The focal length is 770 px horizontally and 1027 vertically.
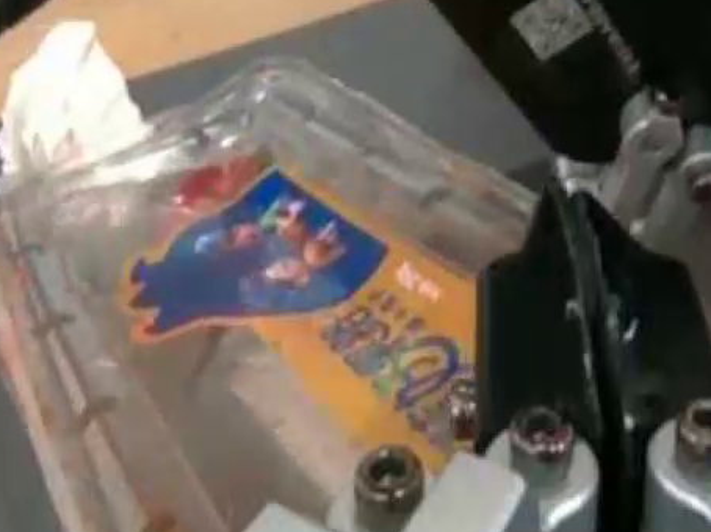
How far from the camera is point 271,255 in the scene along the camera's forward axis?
0.188 metres

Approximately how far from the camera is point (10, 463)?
8.16 inches

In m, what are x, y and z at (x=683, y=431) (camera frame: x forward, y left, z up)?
(0.082, -0.037, -0.014)

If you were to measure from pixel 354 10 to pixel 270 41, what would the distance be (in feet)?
0.180

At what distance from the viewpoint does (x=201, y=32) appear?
1.480ft

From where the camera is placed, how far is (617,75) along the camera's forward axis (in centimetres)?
13.2

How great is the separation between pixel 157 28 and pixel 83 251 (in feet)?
0.931

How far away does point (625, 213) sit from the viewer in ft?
0.495

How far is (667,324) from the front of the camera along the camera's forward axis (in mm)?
103

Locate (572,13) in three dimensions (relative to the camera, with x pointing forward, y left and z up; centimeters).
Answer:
(12.5, -3.7, 3.3)

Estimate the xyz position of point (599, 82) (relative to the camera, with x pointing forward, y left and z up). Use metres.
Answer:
(0.134, -0.045, 0.026)

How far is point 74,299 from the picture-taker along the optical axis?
18.7 centimetres

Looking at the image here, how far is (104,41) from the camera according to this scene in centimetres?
45.5

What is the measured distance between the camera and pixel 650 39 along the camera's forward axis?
125 mm
